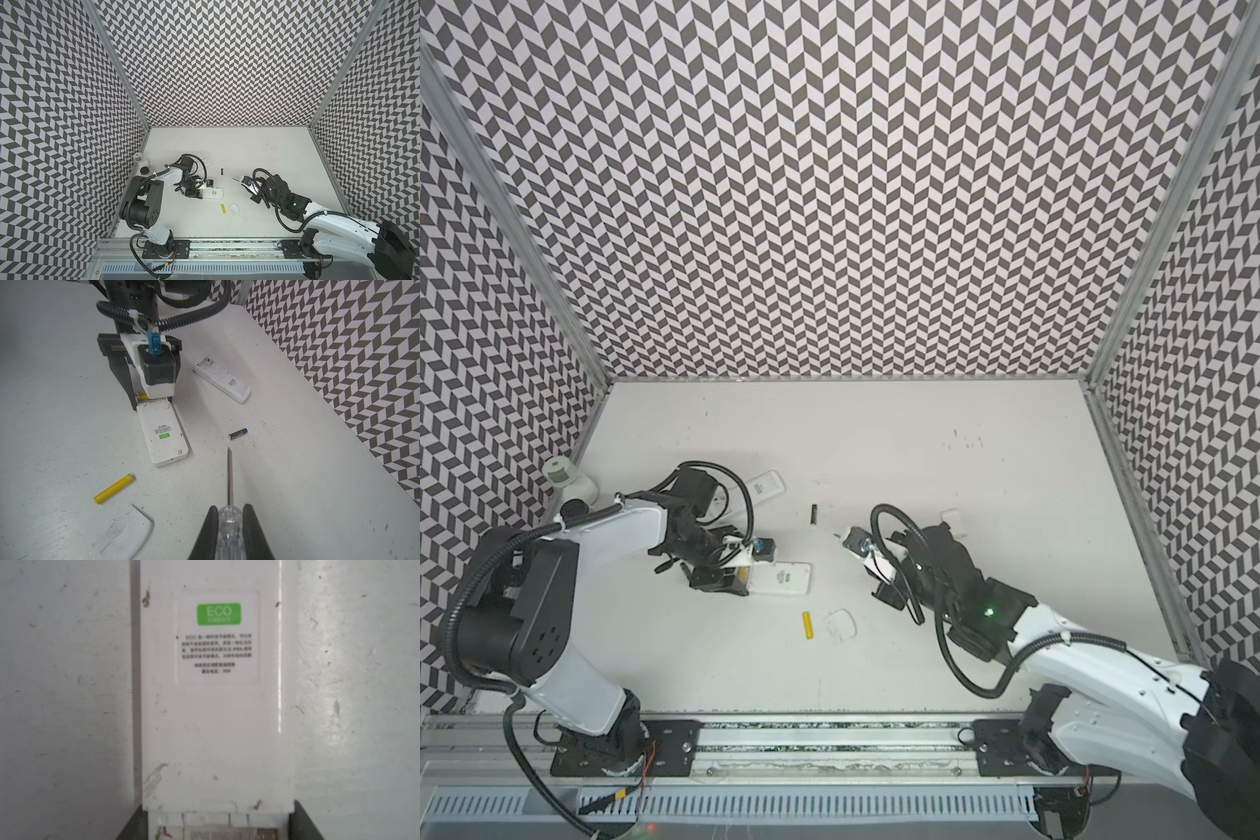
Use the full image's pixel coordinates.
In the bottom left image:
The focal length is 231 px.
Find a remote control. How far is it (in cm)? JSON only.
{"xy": [215, 707], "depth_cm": 8.2}
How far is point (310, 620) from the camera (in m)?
0.096
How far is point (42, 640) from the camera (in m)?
0.098
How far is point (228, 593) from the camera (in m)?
0.080
